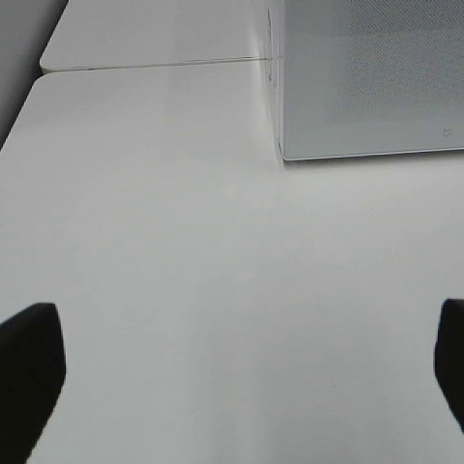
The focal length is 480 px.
I'm trying to aim at the white box-shaped microwave oven — tell me the sideways and up/down shift. Roughly is fine. I'd say 5 inches to the right and 1 inch up.
What's the approach distance from the fingertips to the white box-shaped microwave oven? Roughly is fine. 13 inches along the approach axis.
